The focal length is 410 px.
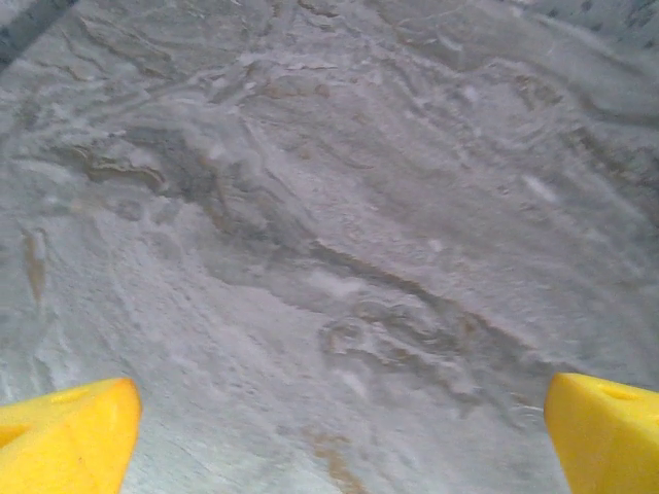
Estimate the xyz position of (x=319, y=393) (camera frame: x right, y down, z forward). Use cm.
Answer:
(-0.9, 8.6, 23.8)

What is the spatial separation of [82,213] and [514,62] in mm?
413

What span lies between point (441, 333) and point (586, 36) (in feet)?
1.33

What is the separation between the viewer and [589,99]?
1.303ft

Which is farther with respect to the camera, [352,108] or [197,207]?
[352,108]

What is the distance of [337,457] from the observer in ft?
0.73

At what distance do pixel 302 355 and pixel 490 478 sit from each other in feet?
0.42

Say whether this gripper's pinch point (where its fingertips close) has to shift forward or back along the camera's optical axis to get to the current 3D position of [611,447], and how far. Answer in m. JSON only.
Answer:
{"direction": "back", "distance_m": 0.021}

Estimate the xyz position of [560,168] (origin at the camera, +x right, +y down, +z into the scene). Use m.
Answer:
(0.197, -0.069, 0.348)

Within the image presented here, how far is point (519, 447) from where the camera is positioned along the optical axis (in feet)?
0.79

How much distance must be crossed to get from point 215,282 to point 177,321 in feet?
0.11

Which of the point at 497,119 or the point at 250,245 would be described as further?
the point at 497,119

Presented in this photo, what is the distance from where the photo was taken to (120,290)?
0.25 meters

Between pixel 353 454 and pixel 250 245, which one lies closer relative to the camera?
pixel 353 454

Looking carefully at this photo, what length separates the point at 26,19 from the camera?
0.35 meters

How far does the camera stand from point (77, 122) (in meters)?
0.30

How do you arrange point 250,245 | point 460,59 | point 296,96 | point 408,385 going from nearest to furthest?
point 408,385 → point 250,245 → point 296,96 → point 460,59

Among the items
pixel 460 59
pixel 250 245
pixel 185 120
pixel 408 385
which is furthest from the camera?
pixel 460 59

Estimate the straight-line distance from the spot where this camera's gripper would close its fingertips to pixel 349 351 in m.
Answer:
0.16

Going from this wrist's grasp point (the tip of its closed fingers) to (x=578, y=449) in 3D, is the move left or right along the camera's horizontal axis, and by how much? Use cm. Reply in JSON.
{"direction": "right", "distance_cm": 4.8}

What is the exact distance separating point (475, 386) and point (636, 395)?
0.19 meters

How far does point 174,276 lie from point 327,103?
19.2 cm

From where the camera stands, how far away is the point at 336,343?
0.25 m

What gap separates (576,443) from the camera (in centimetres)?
8.2

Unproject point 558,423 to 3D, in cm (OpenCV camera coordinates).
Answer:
(4.9, 3.9, 8.8)

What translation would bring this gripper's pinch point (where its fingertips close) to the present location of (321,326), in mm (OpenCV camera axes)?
(-9, 15, 163)

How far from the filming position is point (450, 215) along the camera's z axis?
309 millimetres
